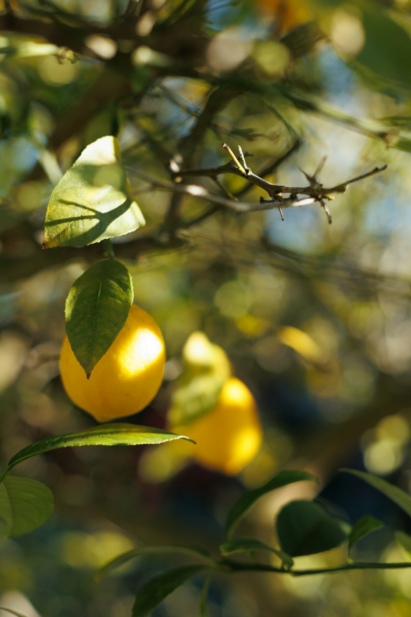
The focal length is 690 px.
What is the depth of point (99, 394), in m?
0.452
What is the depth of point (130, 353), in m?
0.457
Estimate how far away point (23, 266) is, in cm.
61.0
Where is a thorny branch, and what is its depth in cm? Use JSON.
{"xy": [262, 184], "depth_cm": 36.5}
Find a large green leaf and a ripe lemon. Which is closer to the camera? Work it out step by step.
Large green leaf: at (98, 439), depth ≈ 36.0 cm
Ripe lemon: at (119, 371), depth ≈ 45.2 cm
Compare the depths: 36.0 < 45.2
Closer: large green leaf
